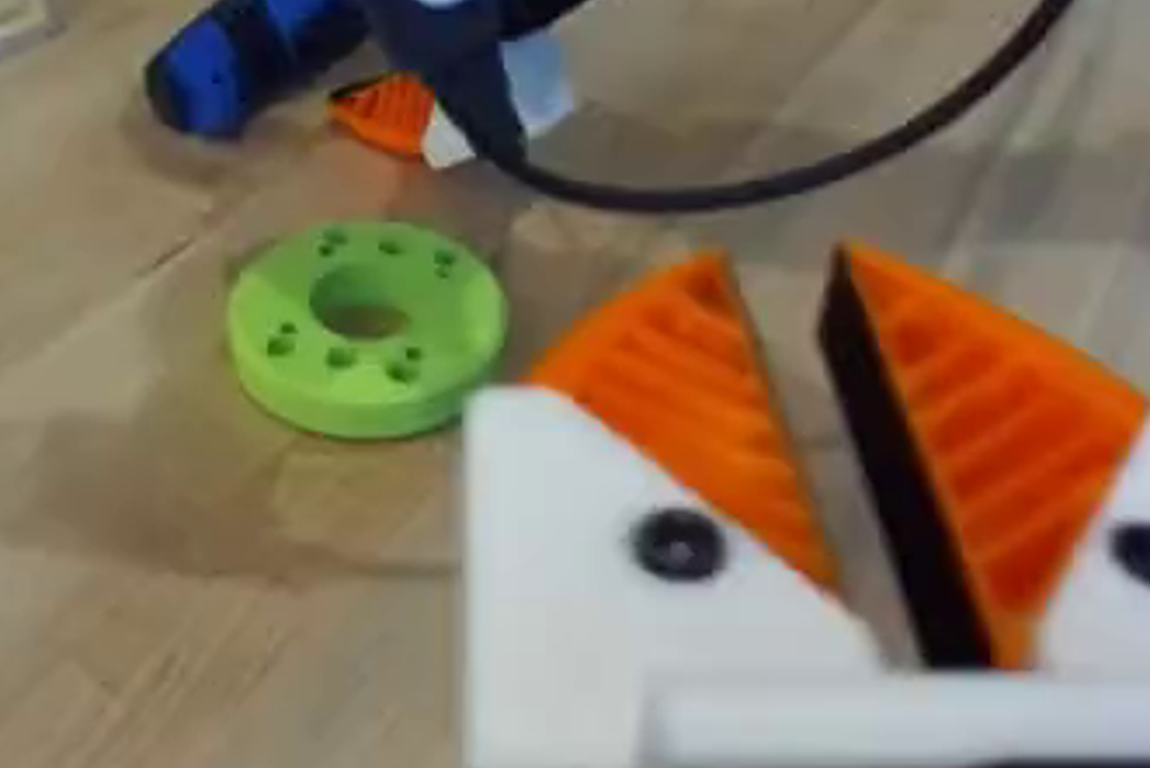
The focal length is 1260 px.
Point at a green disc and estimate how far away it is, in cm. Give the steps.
Location: (363, 304)
Edge pixels: (231, 330), (505, 330)
Apparent size = 505 - 231 = 274 px
Physical size ≈ 8.5 cm
Depth = focal length * physical size / apparent size = 1260 * 8.5 / 274 = 39.1 cm
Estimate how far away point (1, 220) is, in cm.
45.4
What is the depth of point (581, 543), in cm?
11.5
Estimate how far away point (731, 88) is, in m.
0.56
